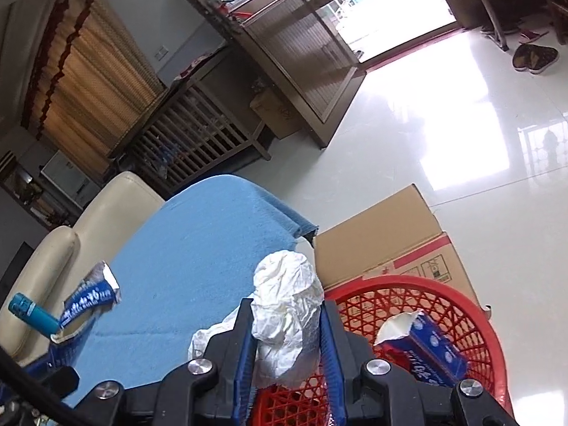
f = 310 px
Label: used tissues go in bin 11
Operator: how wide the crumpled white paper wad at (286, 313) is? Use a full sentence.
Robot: The physical width of the crumpled white paper wad at (286, 313) comes out to 0.023 metres.
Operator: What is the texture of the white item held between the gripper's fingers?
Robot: Crumpled and wrinkled
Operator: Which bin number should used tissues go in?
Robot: Bin 11
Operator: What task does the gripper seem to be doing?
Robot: Putting trash into a basket
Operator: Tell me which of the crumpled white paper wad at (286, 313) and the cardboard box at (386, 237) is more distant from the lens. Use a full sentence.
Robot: For the crumpled white paper wad at (286, 313) versus the cardboard box at (386, 237), the deeper object is the cardboard box.
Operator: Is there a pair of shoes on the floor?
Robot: Yes, there are shoes on the floor.
